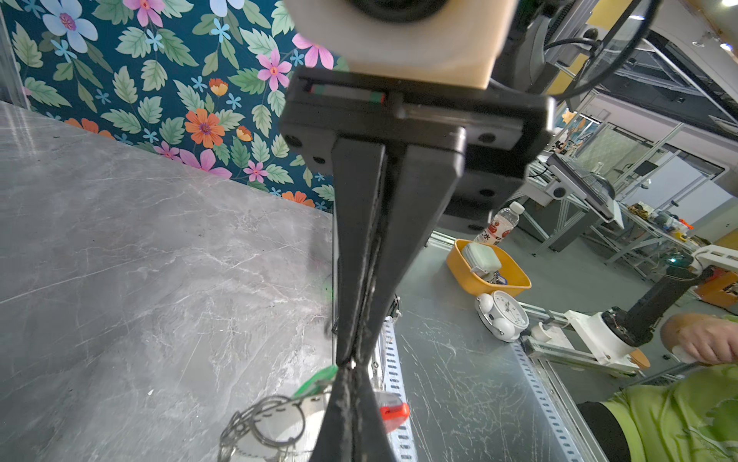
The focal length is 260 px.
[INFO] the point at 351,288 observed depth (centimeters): 9.4
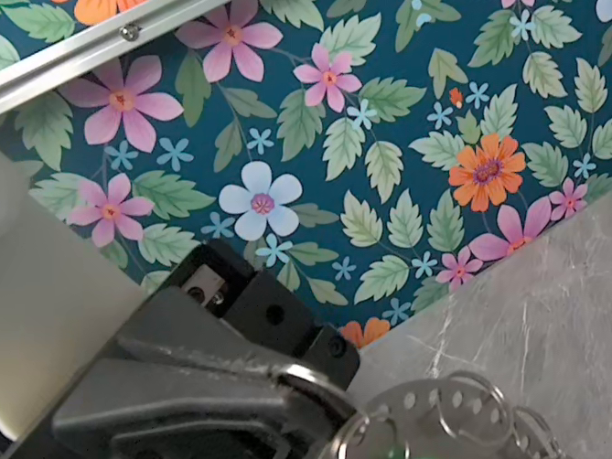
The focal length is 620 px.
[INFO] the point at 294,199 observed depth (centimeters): 75.8
